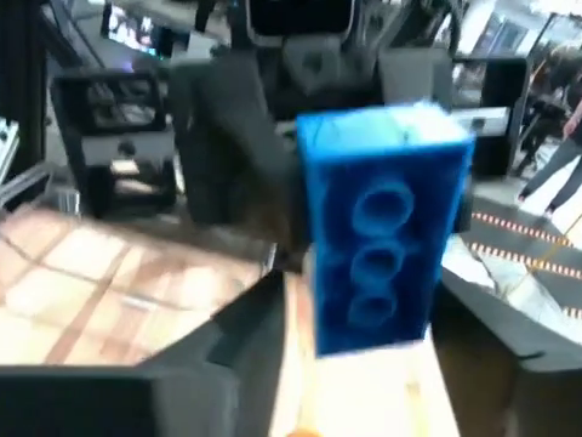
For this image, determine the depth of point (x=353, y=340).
0.097 meters

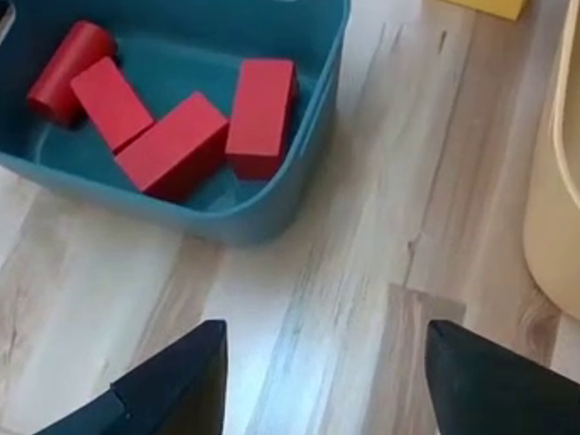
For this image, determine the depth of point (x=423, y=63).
0.335 meters

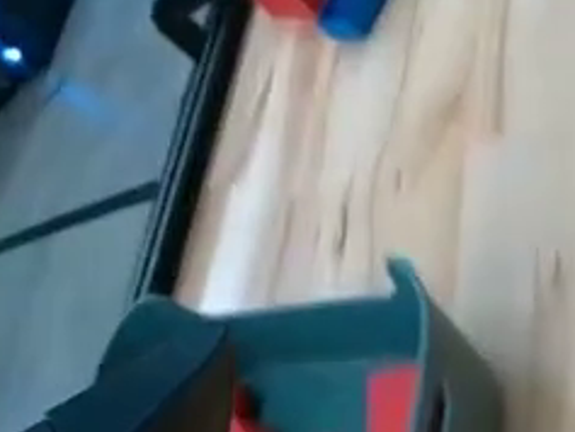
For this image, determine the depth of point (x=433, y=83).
0.464 meters

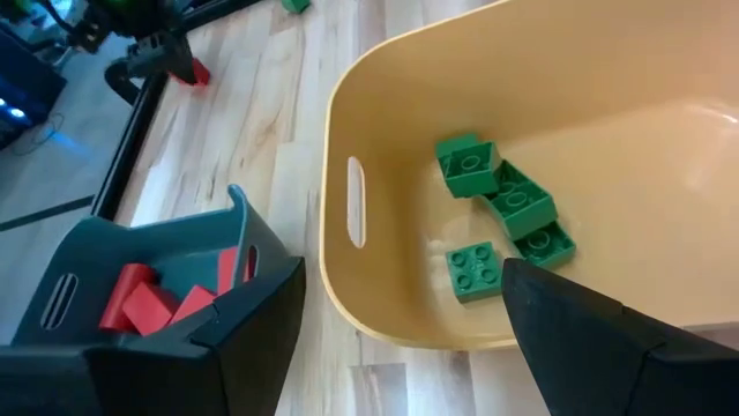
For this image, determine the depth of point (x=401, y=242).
0.279 meters

